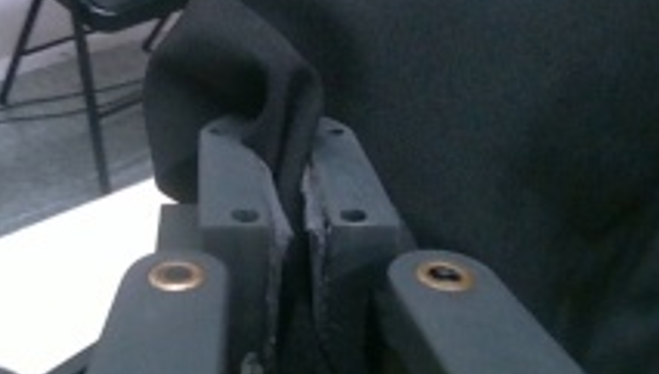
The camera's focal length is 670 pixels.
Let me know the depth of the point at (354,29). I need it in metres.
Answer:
0.139 m
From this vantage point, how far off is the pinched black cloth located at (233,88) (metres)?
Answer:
0.122 m
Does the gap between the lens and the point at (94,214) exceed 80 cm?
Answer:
nope
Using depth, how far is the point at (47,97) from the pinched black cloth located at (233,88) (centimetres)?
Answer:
152.9 cm
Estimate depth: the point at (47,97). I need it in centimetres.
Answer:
149.4 cm
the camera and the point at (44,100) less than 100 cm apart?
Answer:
nope
